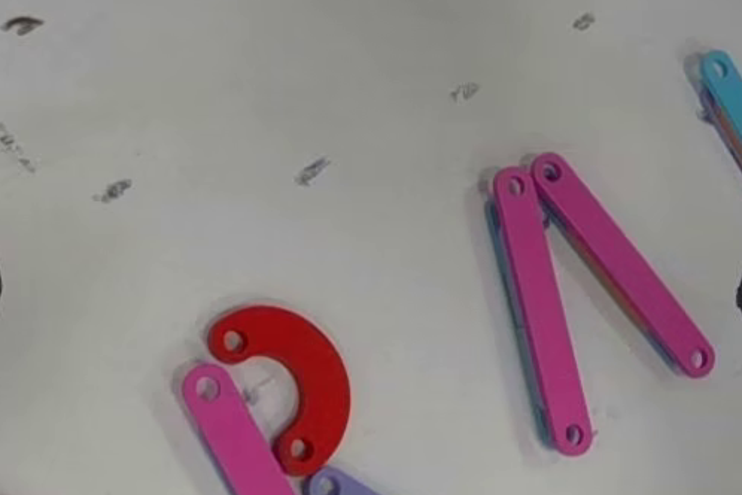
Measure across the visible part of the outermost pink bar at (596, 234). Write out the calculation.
Physical span ≈ 13.0 cm
Endpoints: (535, 158), (707, 373)
Apparent span = √((707 - 535)² + (373 - 158)²) = 275 px
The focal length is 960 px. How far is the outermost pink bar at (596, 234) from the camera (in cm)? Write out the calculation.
Distance = focal length · physical span / apparent span = 960 · 13.0 / 275 = 45.4 cm
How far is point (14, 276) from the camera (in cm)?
36.6
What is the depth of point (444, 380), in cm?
41.7
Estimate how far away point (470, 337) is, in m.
0.425
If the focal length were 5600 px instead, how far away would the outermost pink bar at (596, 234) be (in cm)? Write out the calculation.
Distance = focal length · physical span / apparent span = 5600 · 13.0 / 275 = 264.7 cm
